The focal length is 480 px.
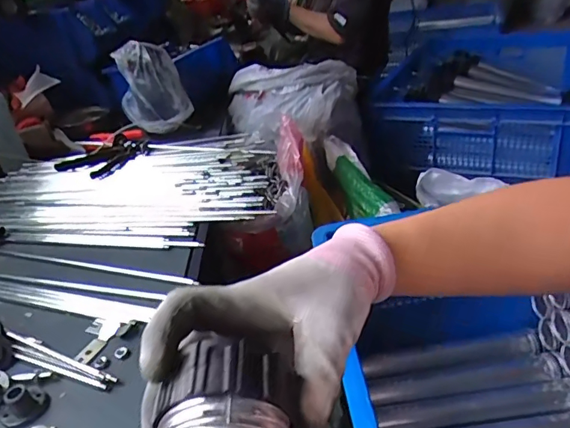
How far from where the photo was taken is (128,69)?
112.0 cm

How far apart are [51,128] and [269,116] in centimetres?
54.4

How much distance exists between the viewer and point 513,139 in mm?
1287

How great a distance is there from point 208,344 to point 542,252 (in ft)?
0.793

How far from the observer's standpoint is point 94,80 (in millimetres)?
1361

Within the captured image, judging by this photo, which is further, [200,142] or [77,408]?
[200,142]

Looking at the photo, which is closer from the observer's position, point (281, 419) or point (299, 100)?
point (281, 419)

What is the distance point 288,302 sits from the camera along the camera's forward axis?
0.259 m

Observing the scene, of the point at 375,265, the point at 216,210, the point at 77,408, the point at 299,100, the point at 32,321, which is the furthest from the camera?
the point at 299,100

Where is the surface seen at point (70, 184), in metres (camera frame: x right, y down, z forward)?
(-0.412, -0.056, 0.916)

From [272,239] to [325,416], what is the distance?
68.8 centimetres

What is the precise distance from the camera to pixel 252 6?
6.616 feet

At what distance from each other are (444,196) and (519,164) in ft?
1.133

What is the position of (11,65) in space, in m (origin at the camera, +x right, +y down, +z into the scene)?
(-0.688, -0.372, 1.200)

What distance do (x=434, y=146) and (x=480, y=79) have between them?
0.774 m

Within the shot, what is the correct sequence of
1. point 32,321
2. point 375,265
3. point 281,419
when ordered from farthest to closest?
point 32,321
point 375,265
point 281,419

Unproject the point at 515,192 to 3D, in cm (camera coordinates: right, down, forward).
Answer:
(16.6, -1.6, 34.5)

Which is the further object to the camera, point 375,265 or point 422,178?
point 422,178

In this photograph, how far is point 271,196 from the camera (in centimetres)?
106.8

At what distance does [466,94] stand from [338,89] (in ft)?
2.478

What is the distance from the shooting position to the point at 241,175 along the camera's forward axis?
904mm

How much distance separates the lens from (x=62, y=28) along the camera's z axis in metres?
1.303

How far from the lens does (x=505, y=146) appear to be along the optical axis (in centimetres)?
131.6
